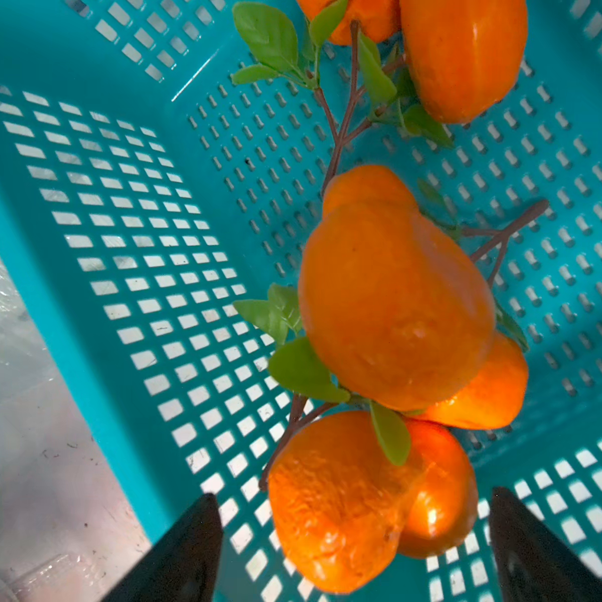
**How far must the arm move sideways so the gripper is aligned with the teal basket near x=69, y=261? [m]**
Just about 0.105 meters to the left.

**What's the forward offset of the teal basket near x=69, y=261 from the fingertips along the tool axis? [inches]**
2.3 inches forward.

